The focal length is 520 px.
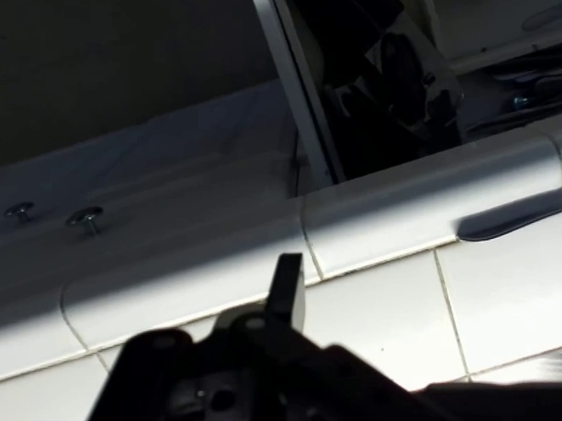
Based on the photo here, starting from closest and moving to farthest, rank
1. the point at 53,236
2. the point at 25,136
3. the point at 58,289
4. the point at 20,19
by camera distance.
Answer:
the point at 58,289 → the point at 53,236 → the point at 20,19 → the point at 25,136

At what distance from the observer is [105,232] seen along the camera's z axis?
0.467m

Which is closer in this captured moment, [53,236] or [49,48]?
[53,236]

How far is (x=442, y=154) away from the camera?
0.329 metres

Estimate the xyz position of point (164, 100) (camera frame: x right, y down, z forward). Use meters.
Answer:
(-0.264, -0.254, 1.236)

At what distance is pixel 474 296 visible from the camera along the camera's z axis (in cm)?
31.7

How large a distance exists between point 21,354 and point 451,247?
279mm

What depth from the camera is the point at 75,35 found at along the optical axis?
1.205m

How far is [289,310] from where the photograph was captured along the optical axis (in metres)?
0.126

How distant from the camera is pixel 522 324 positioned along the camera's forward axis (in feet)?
1.058

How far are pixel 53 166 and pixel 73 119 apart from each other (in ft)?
1.312

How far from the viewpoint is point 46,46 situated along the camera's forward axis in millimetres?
1221

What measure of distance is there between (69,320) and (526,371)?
30.1cm

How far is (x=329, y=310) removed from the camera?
0.329 metres

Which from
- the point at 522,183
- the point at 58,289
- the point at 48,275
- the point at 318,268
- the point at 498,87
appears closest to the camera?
the point at 522,183

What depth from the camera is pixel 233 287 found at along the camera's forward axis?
0.326 metres

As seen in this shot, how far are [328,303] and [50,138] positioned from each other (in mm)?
1149

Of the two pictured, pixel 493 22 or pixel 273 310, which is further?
pixel 493 22

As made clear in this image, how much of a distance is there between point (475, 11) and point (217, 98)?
2.746 feet

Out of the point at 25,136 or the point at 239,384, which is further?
the point at 25,136

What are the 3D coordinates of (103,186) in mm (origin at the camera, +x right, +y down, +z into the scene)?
(-209, -29, 649)

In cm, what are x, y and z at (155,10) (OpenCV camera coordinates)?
(-26.9, -43.8, 116.8)

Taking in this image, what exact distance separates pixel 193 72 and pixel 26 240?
0.759 metres
